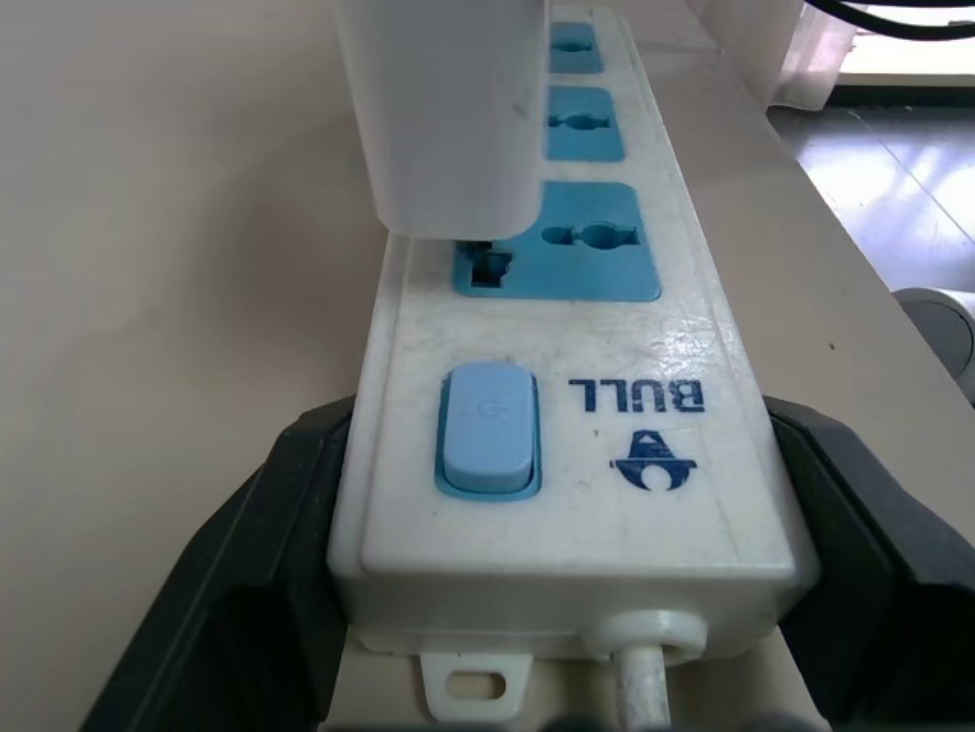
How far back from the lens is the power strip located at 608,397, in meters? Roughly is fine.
0.08 meters
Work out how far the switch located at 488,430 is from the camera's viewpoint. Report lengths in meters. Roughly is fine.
0.08 meters
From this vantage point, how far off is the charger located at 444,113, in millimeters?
68 millimeters
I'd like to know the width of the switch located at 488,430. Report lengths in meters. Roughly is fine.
0.01 meters
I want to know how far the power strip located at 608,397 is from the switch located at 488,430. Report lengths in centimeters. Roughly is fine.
2 centimeters
